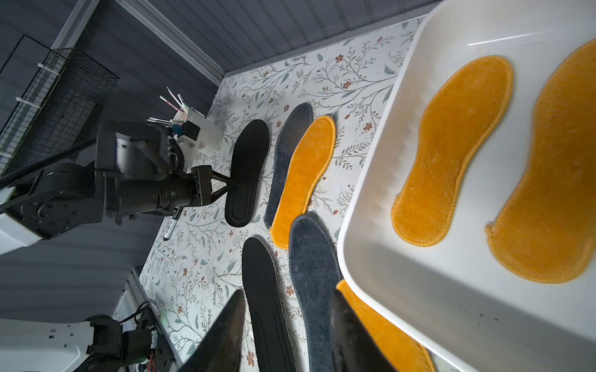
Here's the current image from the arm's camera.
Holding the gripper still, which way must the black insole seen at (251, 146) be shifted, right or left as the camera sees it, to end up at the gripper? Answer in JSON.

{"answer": "right"}

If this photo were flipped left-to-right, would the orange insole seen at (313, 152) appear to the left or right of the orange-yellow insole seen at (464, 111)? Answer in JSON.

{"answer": "right"}

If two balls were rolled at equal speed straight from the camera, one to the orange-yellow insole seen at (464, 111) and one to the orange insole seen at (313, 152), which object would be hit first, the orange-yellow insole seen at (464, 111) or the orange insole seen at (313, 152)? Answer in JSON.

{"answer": "the orange-yellow insole"}

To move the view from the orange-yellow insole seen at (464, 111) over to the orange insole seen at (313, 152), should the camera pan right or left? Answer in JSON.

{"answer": "left"}

